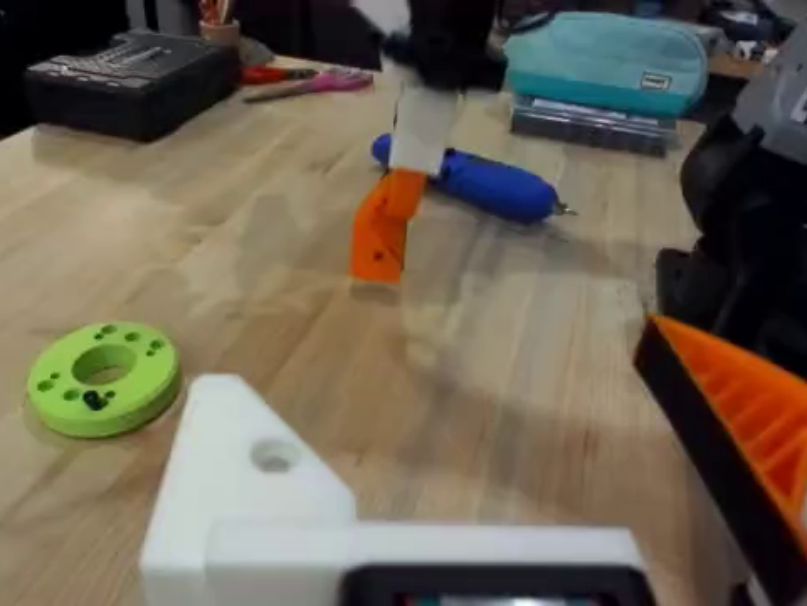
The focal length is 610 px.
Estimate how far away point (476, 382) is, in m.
0.414
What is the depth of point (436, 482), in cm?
34.8
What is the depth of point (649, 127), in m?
0.719
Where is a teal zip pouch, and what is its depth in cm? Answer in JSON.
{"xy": [604, 59], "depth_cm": 72.9}
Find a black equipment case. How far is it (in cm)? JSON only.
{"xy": [133, 76], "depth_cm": 69.1}
